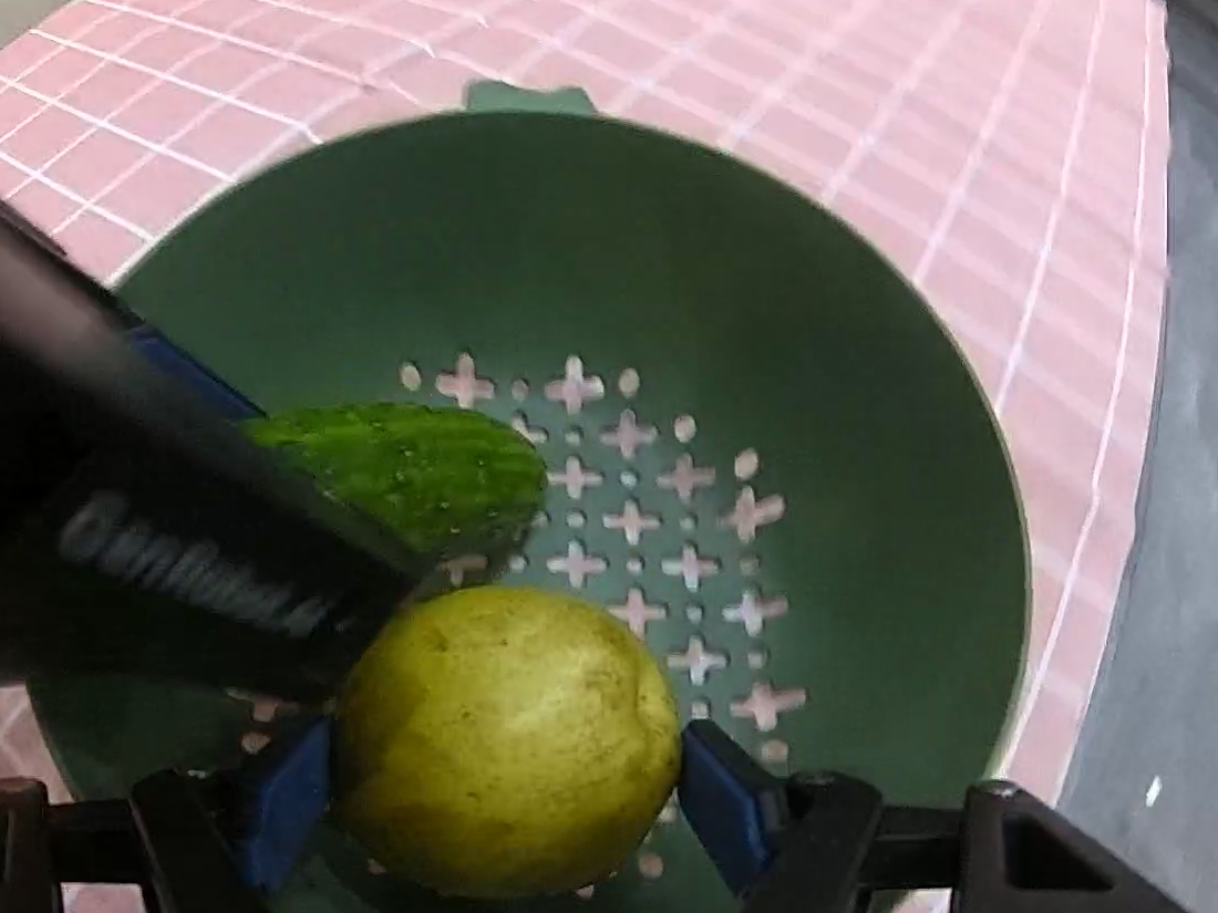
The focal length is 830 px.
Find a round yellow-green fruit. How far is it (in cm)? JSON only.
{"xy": [505, 723], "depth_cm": 11.5}
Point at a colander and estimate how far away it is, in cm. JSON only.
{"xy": [782, 478], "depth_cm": 21.2}
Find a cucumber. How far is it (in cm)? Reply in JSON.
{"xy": [474, 478], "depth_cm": 18.3}
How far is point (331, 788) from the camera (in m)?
0.122
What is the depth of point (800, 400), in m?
0.206
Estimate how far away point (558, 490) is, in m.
0.225
